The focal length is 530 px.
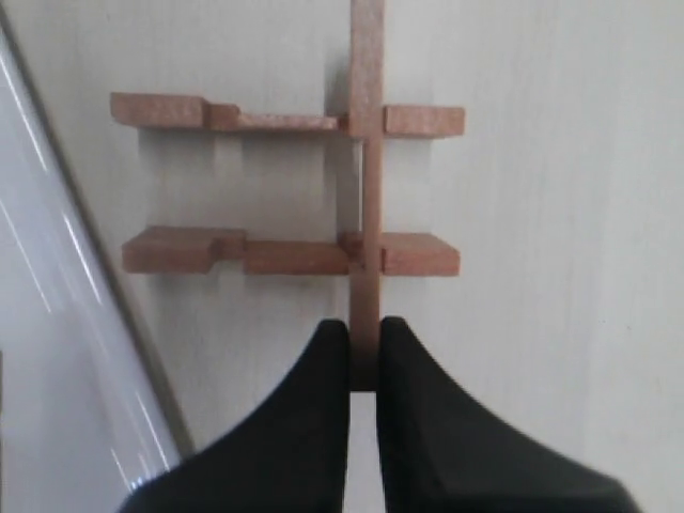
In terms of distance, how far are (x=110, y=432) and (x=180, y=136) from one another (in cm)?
8.1

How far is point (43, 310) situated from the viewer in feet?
0.440

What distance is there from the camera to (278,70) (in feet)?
0.440

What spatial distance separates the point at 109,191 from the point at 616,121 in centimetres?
13.8

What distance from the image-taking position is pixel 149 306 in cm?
14.0

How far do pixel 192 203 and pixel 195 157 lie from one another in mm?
12

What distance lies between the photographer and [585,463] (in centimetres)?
16.6

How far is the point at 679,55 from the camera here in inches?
5.83

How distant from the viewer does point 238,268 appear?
0.141 metres

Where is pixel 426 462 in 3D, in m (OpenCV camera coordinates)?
(0.010, 0.026, 0.061)

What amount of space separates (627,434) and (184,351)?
137 mm

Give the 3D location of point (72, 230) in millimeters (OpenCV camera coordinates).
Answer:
(-66, -1, 131)

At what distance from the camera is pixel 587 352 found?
0.159 metres

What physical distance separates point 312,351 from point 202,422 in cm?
6.5

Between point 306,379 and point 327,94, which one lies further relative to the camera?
point 327,94

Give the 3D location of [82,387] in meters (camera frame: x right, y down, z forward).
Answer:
(-0.067, 0.039, 0.139)

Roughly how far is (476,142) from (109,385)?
4.60 inches

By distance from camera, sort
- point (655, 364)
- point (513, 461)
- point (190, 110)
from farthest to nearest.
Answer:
point (655, 364), point (190, 110), point (513, 461)

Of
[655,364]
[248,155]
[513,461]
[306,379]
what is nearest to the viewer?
[513,461]

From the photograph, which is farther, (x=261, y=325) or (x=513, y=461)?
(x=261, y=325)

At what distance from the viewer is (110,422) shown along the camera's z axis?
5.55 inches

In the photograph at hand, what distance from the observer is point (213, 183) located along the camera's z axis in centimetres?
13.7

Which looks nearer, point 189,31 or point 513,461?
point 513,461
